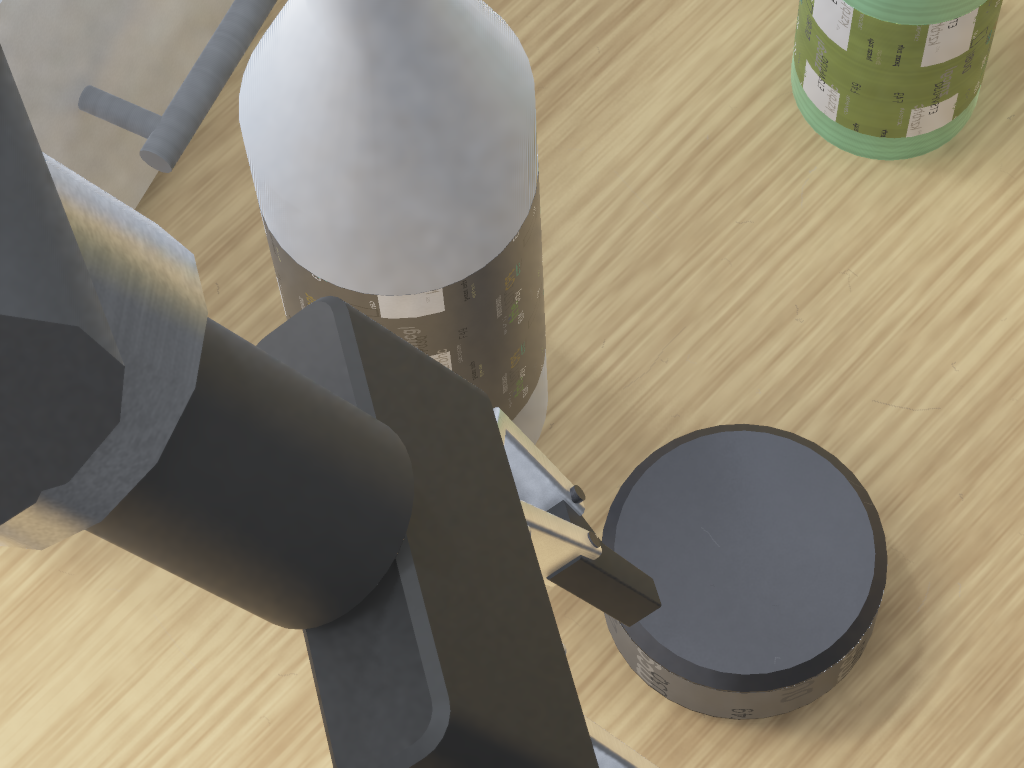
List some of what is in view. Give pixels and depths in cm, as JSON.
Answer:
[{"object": "can", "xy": [748, 570], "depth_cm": 79.0}]

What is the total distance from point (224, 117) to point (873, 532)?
0.869ft

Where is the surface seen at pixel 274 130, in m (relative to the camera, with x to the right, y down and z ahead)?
(-0.059, -0.063, 0.666)

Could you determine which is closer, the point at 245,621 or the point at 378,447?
the point at 378,447

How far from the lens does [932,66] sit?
0.832m

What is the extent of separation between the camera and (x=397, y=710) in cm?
54.4

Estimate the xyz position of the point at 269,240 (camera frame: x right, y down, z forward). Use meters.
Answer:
(-0.065, -0.039, 0.724)

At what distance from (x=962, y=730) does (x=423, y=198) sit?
258 mm

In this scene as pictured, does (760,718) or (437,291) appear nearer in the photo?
(437,291)

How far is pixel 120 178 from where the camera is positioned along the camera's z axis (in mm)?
856

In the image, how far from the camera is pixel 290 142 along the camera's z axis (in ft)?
2.173

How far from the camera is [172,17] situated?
2.760ft

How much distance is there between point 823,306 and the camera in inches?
34.01

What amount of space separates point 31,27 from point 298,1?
0.444 feet

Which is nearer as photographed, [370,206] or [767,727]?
[370,206]

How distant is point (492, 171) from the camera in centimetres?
67.1

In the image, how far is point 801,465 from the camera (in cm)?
80.3

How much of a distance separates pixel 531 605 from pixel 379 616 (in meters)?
0.051
